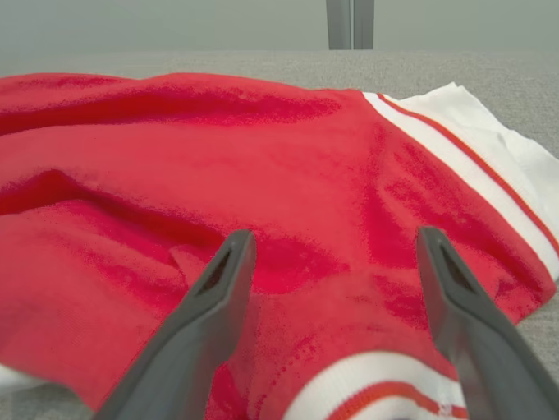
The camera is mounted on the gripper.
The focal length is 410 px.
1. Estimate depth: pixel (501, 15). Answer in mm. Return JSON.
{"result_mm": 569}
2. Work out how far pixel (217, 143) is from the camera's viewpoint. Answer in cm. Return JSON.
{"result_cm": 21.2}
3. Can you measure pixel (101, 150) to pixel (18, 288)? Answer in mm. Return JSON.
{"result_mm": 77}
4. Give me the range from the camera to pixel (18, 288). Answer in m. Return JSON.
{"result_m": 0.155}
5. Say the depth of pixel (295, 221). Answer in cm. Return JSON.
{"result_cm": 16.8}
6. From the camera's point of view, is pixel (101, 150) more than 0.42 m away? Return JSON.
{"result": false}
